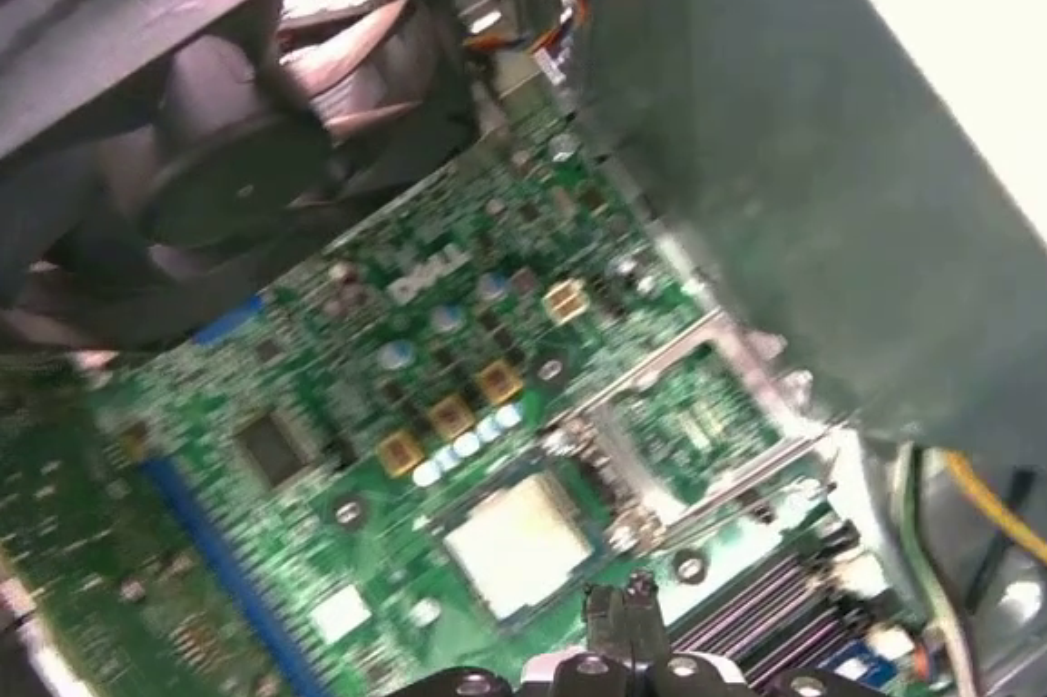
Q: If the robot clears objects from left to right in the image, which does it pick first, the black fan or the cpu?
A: the black fan
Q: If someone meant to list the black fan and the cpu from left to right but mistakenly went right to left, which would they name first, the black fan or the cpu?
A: the cpu
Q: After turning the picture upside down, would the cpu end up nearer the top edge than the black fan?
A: yes
